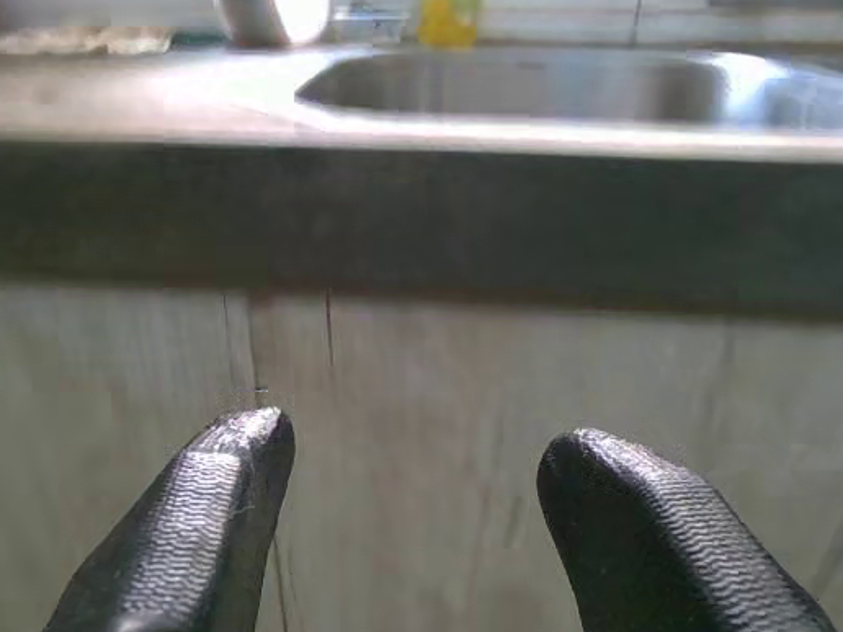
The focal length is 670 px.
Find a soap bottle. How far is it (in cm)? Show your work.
Position in the image: (450, 10)
Endpoints: (422, 10), (479, 10)
Span in the image = 479 − 422 = 57 px
Actual span ≈ 6.5 cm
Distance = focal length × actual span / span in the image = 670 × 6.5 / 57 = 76.4 cm
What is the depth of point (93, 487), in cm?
50.5
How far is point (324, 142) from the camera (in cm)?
32.8
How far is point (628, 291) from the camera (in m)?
0.344
